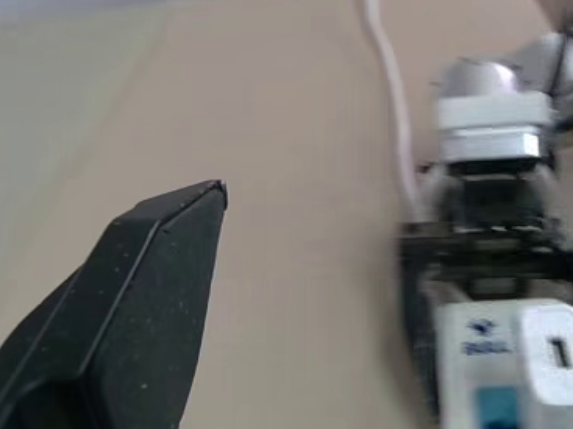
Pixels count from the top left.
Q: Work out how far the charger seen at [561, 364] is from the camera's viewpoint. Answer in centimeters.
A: 20 cm.
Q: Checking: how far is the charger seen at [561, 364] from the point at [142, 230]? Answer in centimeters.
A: My estimate is 17 cm.
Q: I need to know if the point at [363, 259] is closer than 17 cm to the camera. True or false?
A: False.
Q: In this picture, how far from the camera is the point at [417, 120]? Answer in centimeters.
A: The depth is 44 cm.
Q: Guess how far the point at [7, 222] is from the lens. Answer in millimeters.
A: It's about 447 mm away.
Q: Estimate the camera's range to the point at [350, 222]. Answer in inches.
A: Close to 15 in.
